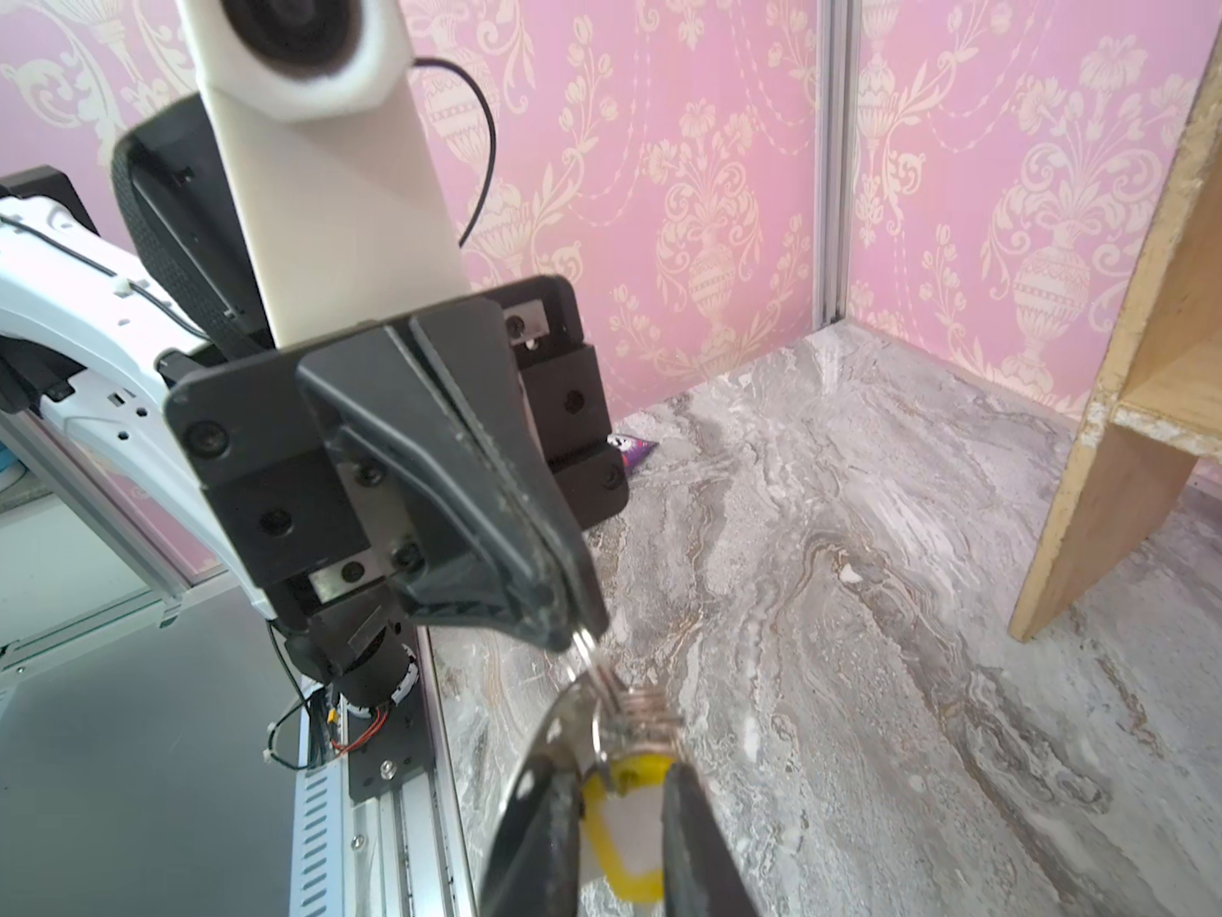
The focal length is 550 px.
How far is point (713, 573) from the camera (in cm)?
55.7
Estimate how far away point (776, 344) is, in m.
0.926
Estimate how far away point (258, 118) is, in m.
0.107
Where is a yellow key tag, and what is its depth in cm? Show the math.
Pixel: (622, 823)
Edge pixels: (618, 896), (630, 756)
Size in the image = sqrt((630 - 618)**2 + (896 - 756)**2) = 141 px
Actual size ~ 2.5 cm
Distance from the camera = focal length * actual size / size in the image = 550 * 2.5 / 141 = 9.8 cm
